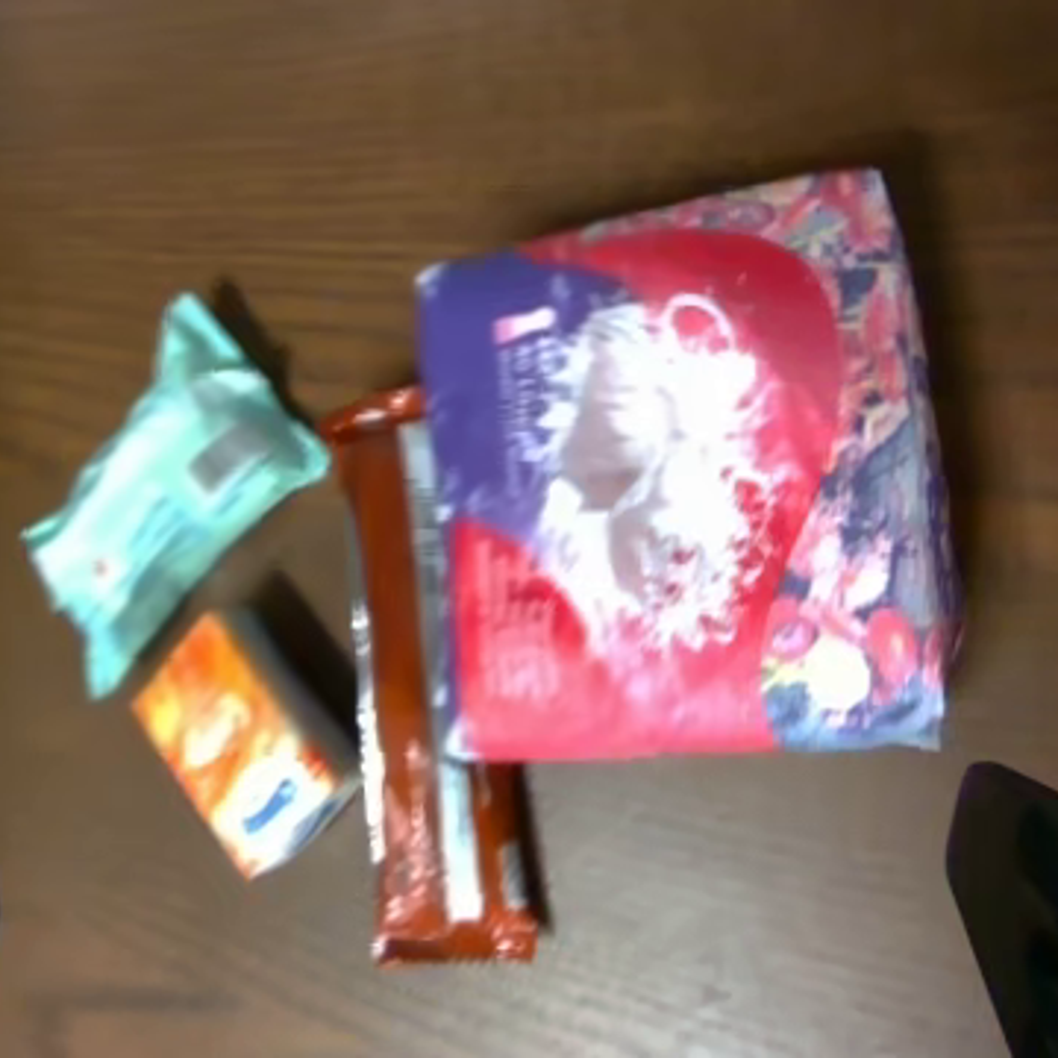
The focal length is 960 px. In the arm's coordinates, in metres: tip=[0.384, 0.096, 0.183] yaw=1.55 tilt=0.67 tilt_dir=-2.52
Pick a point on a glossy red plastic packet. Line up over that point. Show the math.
Glossy red plastic packet: at (439, 803)
Where the gripper would land: (700, 726)
Offset right in the picture ≈ -0.081 m
Offset up in the picture ≈ -0.031 m
Picture right, in the arm's axes = (cos(yaw), sin(yaw)) = (cos(1.55), sin(1.55)) = (0.021, 1.000)
Picture up, in the arm's axes = (-sin(yaw), cos(yaw)) = (-1.000, 0.021)
Move = offset right * picture right + offset up * picture up = -0.081 * (0.021, 1.000) + (-0.031) * (-1.000, 0.021) = (0.029, -0.082) m
Target = tip + move = (0.384, 0.096) + (0.029, -0.082) = (0.413, 0.014) m
Distance to move = sqrt(0.029^2 + (-0.082)^2) = 0.087 m
Lined up to begin with (within 0.02 m)? 0.087 >= 0.02, so no
